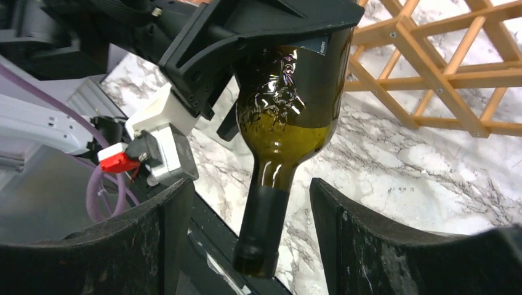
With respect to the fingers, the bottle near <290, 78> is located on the right.
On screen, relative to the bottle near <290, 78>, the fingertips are lower.
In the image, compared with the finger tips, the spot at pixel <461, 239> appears lower.
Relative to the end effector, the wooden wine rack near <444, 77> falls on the right.
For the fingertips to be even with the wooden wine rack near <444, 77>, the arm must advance 8 inches.
